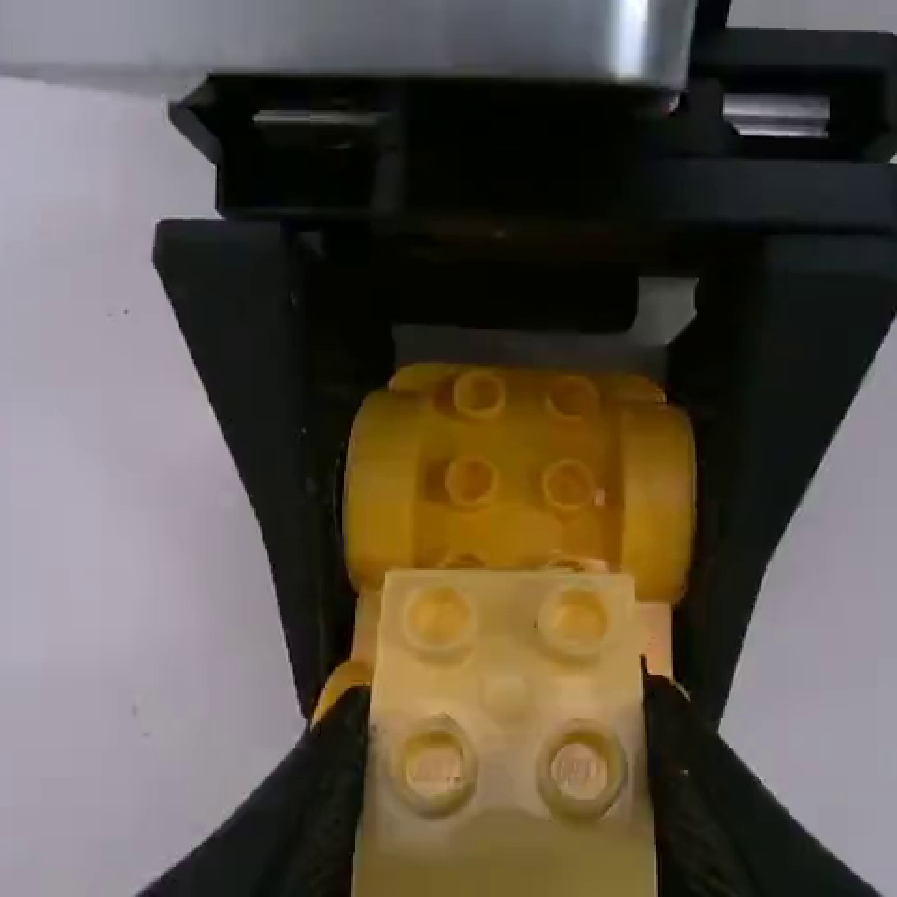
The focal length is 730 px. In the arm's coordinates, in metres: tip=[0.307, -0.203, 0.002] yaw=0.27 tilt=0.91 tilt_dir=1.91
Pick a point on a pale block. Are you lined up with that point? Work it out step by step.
Pale block: at (507, 645)
Where the gripper would land, going straight down: (509, 720)
Offset right in the image ≈ 0.000 m
Offset up in the image ≈ 0.008 m
Image right, in the arm's axes = (cos(yaw), sin(yaw)) = (cos(0.27), sin(0.27)) = (0.964, 0.267)
Image up, in the arm's axes = (-sin(yaw), cos(yaw)) = (-0.267, 0.964)
Move = offset right × image right + offset up × image up = 0.000 × (0.964, 0.267) + 0.008 × (-0.267, 0.964) = (-0.002, 0.008) m
Target = tip + move = (0.307, -0.203) + (-0.002, 0.008) = (0.305, -0.195) m
Length of the move = √((-0.002)² + 0.008²) = 0.008 m
Lined up (within 0.02 m)? 0.008 < 0.02, so yes
